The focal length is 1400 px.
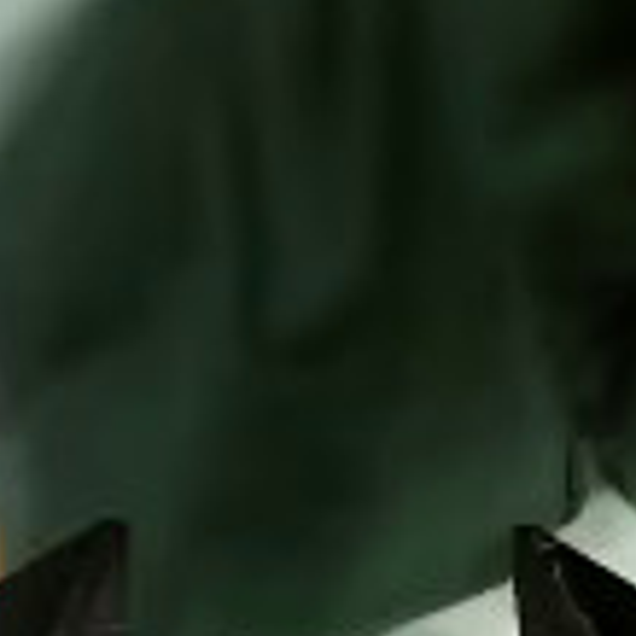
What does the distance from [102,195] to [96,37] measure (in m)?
0.022

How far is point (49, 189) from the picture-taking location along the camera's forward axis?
0.192 m

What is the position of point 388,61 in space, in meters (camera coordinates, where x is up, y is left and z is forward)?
(0.041, -0.011, 0.227)

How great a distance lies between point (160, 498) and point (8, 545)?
0.090ft

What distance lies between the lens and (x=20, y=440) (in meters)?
0.203

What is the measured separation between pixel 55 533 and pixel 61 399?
0.073ft

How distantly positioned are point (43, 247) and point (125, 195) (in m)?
0.015

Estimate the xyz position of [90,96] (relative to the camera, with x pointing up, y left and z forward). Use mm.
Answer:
(30, 31, 191)

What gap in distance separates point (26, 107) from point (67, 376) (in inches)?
1.62

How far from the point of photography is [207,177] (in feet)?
0.691

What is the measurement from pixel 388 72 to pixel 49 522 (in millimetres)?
89

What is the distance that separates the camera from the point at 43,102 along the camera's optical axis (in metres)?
0.187

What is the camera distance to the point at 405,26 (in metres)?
0.226

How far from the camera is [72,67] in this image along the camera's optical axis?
0.617 feet

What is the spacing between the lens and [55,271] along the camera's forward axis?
0.197m

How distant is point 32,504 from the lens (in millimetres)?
209

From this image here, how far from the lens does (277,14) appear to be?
8.19 inches

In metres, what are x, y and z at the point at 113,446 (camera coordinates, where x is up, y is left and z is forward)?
(-0.020, 0.031, 0.216)
